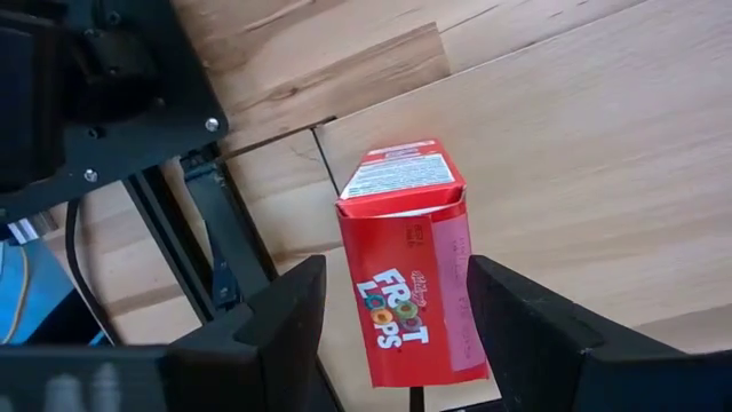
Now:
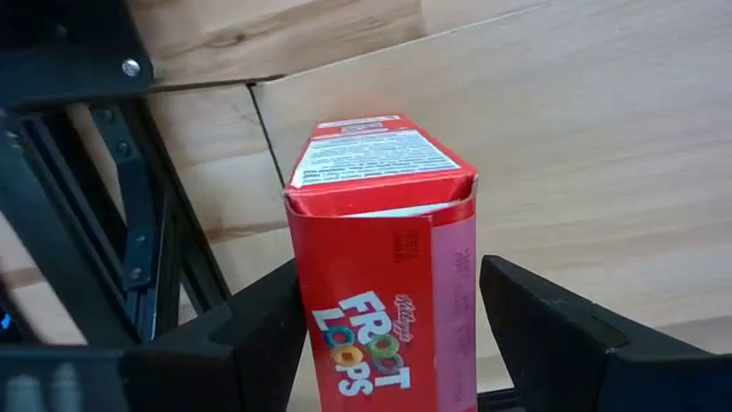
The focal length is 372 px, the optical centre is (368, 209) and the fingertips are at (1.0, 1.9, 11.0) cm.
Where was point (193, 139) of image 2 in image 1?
[259, 177]
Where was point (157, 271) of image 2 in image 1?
[240, 289]
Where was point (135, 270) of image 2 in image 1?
[223, 290]
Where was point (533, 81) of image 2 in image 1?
[548, 102]
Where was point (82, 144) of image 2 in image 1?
[170, 189]
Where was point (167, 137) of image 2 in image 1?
[237, 178]
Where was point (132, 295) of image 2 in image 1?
[220, 311]
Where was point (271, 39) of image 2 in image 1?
[320, 89]
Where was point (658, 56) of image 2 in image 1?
[658, 69]
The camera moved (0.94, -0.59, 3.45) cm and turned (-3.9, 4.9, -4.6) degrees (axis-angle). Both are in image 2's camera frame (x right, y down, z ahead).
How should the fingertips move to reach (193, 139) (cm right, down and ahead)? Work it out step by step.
In image 1: (259, 177)
Lens distortion: small
With the camera's turn undone = (259, 177) rotated by (3.9, -4.9, 4.6) degrees = (226, 140)
Shift in x = 226 - 193 = 33 px
Pixels from centre = 226 - 368 = -142 px
Depth = (focal length * move right - pixels from centre * move ahead) / shift = (372 * 0.94 - (-142) * 3.45) / 33 = (349.68 - (-489.9)) / 33 = 839.58 / 33 = 25.4 cm
Right of the camera = (x - centre x) * depth / focal length = (193 - 368) * 25.4 / 372 = -11.9 cm
Down from the camera = (y - centre y) * depth / focal length = (139 - 209) * 25.4 / 372 = -4.8 cm
From the fingertips = (right, down, depth) - fingertips = (-11.9, -4.8, 25.4) - (1.0, 1.9, 11.0) = (-12.9, -6.7, 14.4) cm
Between the fingers? no
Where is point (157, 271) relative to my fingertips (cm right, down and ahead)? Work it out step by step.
In image 1: (240, 289)
Lens distortion: small
With the camera's turn undone = (240, 289) rotated by (3.9, -4.9, 4.6) degrees = (200, 253)
Shift in x = 200 - 157 = 43 px
Pixels from centre = 200 - 368 = -168 px
Depth = (focal length * move right - pixels from centre * move ahead) / shift = (372 * 0.94 - (-168) * 3.45) / 43 = (349.68 - (-579.6)) / 43 = 929.28 / 43 = 21.6 cm
Right of the camera ≈ -12.4 cm
Down from the camera ≈ 3.7 cm
From the fingertips = (right, down, depth) - fingertips = (-12.4, 3.7, 21.6) - (1.0, 1.9, 11.0) = (-13.4, 1.8, 10.6) cm
Between the fingers? no
